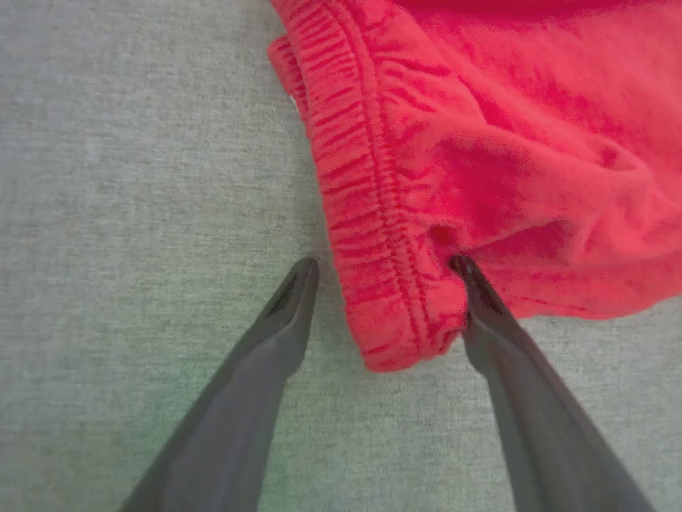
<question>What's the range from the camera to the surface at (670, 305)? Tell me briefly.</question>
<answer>The camera is separated from the surface at (670, 305) by 120 millimeters.</answer>
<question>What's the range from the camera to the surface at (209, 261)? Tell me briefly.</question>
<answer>The camera is separated from the surface at (209, 261) by 106 millimeters.</answer>
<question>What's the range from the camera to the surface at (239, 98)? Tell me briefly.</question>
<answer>The camera is separated from the surface at (239, 98) by 112 millimeters.</answer>
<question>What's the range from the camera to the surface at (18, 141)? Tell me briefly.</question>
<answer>The camera is separated from the surface at (18, 141) by 105 millimeters.</answer>
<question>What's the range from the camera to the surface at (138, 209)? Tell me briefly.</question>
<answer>The camera is separated from the surface at (138, 209) by 106 millimeters.</answer>
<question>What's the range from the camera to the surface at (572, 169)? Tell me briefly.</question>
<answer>The camera is separated from the surface at (572, 169) by 84 millimeters.</answer>
